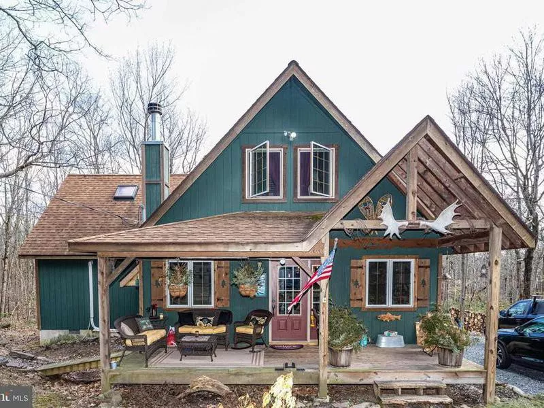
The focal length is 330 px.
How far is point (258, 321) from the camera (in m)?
7.504
